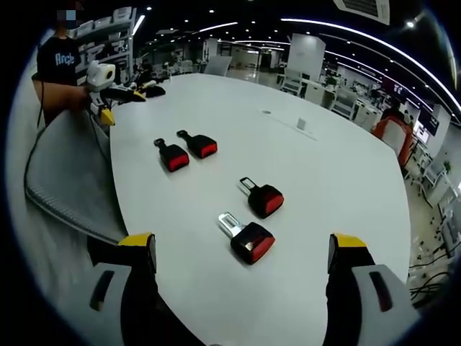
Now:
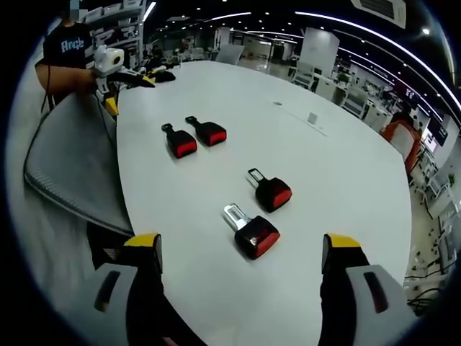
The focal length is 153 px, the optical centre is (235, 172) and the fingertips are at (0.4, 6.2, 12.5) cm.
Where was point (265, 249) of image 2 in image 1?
[261, 253]
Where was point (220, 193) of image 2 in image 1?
[213, 203]
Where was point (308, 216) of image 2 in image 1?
[302, 219]
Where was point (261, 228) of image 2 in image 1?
[256, 233]
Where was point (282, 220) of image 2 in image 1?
[276, 224]
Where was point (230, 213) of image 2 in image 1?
[224, 222]
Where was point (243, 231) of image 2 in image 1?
[238, 238]
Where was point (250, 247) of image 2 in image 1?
[246, 253]
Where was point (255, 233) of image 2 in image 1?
[250, 239]
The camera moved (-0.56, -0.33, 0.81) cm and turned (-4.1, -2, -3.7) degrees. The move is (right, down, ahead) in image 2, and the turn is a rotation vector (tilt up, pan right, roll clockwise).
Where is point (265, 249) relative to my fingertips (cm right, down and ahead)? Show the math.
Same point in image 1: (261, 253)
Lens distortion: too large to triangulate
Estimated depth: about 18.8 cm
Right of the camera: about 4.1 cm
Down from the camera: about 10.5 cm
From the fingertips = (right, down, depth) - fingertips = (4.1, 10.5, 18.8) - (0.4, 6.2, 12.5) = (3.7, 4.3, 6.3) cm
Between the fingers? no
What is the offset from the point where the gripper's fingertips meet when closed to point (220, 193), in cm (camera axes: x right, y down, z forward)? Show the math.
Same point in image 1: (213, 203)
Lens distortion: small
With the camera's turn undone = (213, 203) rotated by (4.1, 2, 3.7) degrees = (217, 190)
Shift in x = 217 - 220 = -3 px, too small to triangulate
Estimated depth: about 27.1 cm
Right of the camera = (x - centre x) * depth / focal length = (220 - 235) * 27.1 / 153 = -2.7 cm
Down from the camera = (y - centre y) * depth / focal length = (193 - 172) * 27.1 / 153 = 3.7 cm
From the fingertips = (right, down, depth) - fingertips = (-2.7, 3.7, 27.1) - (0.4, 6.2, 12.5) = (-3.1, -2.5, 14.6) cm
Between the fingers? no
